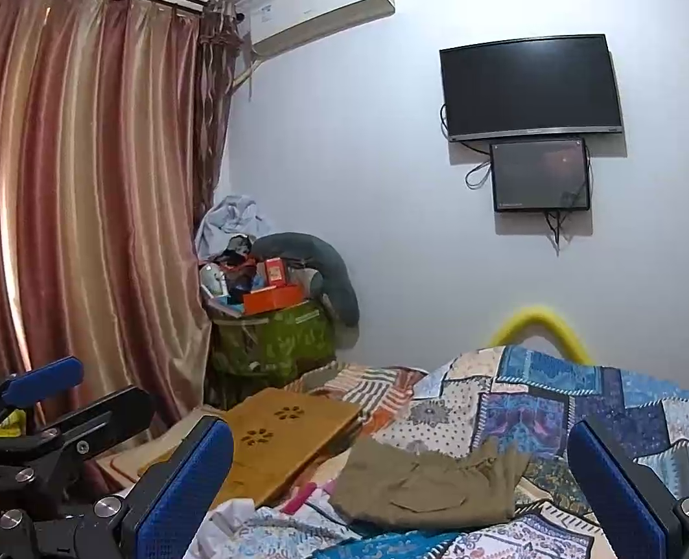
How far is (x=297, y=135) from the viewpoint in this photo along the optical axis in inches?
79.70

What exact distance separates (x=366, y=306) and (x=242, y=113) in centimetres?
137.2

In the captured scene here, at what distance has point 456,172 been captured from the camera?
163.2 centimetres

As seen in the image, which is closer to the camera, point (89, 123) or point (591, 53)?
point (591, 53)

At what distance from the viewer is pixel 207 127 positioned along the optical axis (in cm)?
206.9

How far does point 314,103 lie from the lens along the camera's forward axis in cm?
194.7

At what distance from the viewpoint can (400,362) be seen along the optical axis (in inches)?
74.68

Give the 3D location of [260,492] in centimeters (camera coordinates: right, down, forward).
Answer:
(-17.0, 39.5, 66.6)

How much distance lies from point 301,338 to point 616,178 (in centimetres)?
151.9

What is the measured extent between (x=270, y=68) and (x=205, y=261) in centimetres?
115.7

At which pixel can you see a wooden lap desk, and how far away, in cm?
(280, 440), 85.5 cm

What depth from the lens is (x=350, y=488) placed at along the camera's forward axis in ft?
1.869

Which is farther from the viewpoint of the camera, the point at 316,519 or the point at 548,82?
the point at 548,82

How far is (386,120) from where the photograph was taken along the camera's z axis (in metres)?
1.761

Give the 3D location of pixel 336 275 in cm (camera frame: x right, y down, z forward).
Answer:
(-4.0, -1.9, 187.2)

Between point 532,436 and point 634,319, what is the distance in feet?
3.462

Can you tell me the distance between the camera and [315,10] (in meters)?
1.705

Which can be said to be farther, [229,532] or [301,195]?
[301,195]
